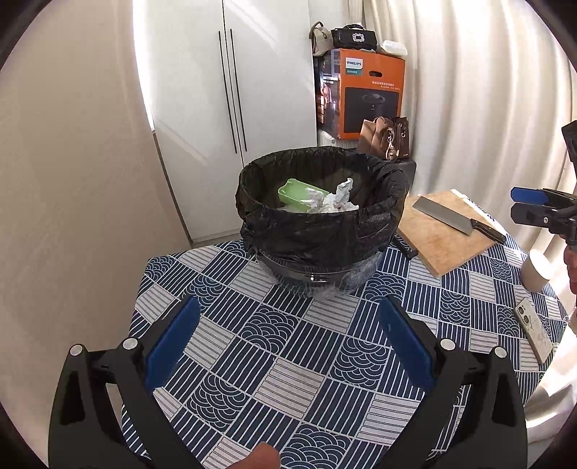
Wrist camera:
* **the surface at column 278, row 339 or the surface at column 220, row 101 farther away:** the surface at column 220, row 101
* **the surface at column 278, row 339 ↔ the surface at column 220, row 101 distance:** 1253 mm
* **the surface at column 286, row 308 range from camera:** 343 mm
